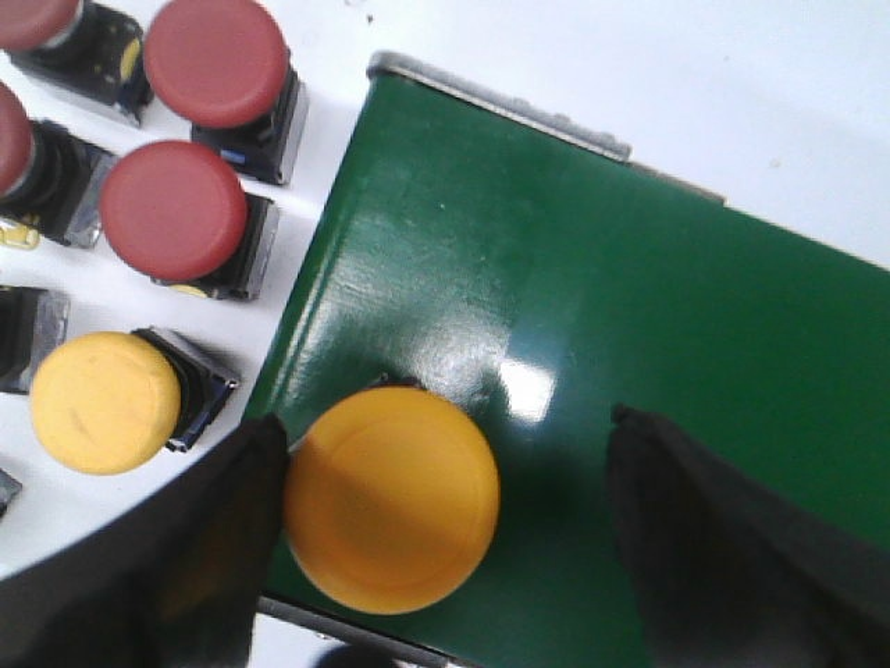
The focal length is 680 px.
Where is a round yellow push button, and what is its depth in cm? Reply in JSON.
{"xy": [390, 517], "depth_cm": 12.3}
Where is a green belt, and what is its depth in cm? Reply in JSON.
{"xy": [668, 362], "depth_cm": 20.3}
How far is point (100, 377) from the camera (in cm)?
18.3
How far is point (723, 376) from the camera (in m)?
0.20
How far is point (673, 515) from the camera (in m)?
0.10
